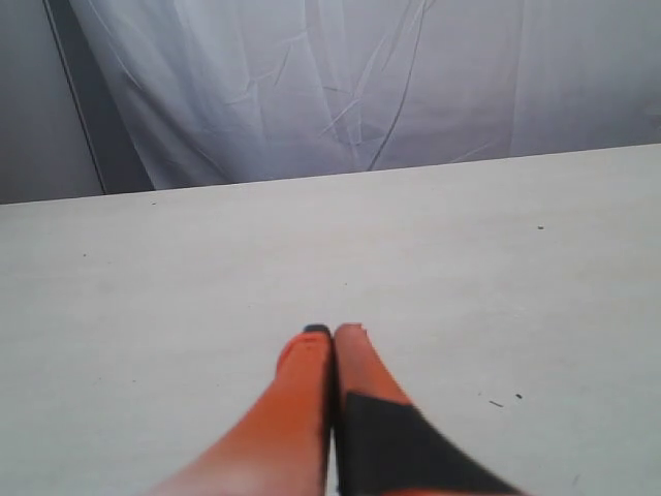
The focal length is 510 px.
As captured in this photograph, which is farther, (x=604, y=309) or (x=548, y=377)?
(x=604, y=309)

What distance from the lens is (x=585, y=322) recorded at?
407 mm

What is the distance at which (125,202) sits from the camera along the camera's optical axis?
0.662 metres

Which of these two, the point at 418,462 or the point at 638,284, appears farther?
the point at 638,284

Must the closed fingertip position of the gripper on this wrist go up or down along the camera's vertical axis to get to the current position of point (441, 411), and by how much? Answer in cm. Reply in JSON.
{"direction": "down", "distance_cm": 9.2}

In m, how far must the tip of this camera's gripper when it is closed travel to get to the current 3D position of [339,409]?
0.024

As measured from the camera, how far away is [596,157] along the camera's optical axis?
700 millimetres

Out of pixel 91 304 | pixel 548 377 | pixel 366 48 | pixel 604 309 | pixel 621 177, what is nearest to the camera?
pixel 548 377

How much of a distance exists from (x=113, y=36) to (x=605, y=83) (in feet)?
2.531

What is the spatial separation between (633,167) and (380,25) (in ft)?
1.289

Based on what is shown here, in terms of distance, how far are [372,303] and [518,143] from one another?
1.728ft

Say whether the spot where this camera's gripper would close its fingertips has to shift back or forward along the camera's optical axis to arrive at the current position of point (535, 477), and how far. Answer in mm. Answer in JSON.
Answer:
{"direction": "forward", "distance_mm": 175}

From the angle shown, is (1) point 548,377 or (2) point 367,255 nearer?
(1) point 548,377

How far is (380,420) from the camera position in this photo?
0.254 feet

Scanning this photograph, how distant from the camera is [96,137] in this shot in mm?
983

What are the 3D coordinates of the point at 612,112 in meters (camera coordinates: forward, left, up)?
(0.832, -0.460, 0.183)

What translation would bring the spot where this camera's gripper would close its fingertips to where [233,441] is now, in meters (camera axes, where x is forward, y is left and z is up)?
(-0.049, 0.015, 0.002)

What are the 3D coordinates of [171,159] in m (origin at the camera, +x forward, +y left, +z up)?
(0.902, 0.277, 0.116)

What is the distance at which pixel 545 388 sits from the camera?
0.352m

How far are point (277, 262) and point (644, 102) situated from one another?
0.687 m

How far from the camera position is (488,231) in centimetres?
54.1

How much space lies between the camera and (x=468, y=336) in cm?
40.1

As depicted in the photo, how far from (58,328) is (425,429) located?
1.466 ft

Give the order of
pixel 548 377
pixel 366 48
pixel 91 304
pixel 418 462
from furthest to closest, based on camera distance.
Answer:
pixel 366 48
pixel 91 304
pixel 548 377
pixel 418 462

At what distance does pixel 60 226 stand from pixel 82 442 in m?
0.347

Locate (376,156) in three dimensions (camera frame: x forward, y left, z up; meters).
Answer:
(0.838, -0.079, 0.113)

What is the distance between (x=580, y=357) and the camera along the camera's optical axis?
1.229 feet
